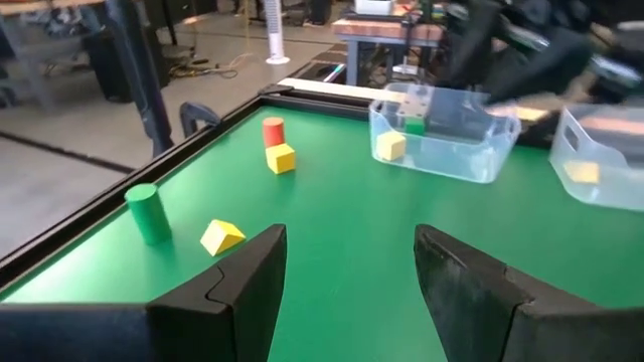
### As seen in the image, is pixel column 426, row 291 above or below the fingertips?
Pixel column 426, row 291 appears below the fingertips in the image.

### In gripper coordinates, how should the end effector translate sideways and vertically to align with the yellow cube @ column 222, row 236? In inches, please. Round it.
Move the gripper 5 in left and 4 in down.

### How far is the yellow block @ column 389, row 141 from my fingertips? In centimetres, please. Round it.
About 37 cm straight-line.

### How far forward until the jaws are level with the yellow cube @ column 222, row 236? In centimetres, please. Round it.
It's 21 cm.

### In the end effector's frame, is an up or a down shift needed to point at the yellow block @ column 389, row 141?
Move the gripper down.

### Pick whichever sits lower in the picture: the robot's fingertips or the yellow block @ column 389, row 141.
In the picture, the robot's fingertips appear lower than the yellow block @ column 389, row 141.

